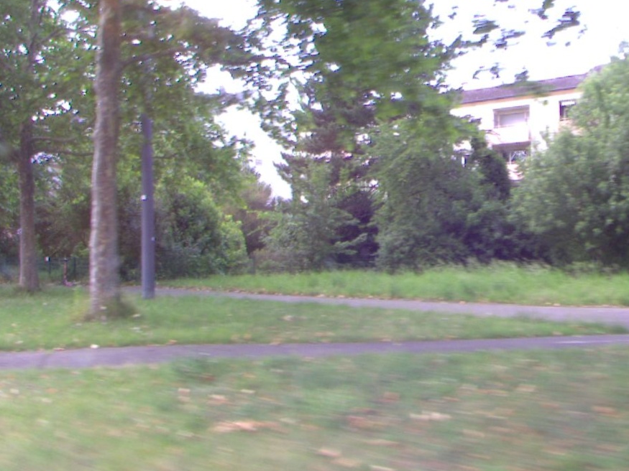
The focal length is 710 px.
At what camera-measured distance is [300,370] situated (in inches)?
293

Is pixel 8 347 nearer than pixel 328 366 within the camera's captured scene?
No

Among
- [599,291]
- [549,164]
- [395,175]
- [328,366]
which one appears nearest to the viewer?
[328,366]

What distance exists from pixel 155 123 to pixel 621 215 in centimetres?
1540

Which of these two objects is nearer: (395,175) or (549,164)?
(549,164)

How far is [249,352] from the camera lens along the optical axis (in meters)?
10.1

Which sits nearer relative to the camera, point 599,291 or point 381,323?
point 381,323

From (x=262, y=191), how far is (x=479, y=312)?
36338mm

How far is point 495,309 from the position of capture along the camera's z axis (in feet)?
54.6

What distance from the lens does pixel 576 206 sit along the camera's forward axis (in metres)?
23.7

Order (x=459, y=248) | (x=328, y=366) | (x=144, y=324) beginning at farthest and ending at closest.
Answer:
1. (x=459, y=248)
2. (x=144, y=324)
3. (x=328, y=366)

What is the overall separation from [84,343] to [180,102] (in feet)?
30.3

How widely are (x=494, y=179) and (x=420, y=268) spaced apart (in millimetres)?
5875

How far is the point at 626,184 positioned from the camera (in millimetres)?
22097

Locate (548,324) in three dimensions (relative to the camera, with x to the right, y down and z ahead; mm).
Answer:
(4595, 1674, 13305)

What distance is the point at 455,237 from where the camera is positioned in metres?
28.1

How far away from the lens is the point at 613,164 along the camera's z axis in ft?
74.6

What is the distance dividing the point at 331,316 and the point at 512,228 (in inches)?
600

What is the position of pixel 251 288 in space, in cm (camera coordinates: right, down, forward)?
(-209, 179, 2514)

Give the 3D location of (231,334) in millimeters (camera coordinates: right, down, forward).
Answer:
(-1278, 1526, 11570)

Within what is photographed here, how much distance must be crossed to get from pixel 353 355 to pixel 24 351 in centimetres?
521

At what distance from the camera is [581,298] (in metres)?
17.4

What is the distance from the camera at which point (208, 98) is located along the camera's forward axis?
59.4 ft
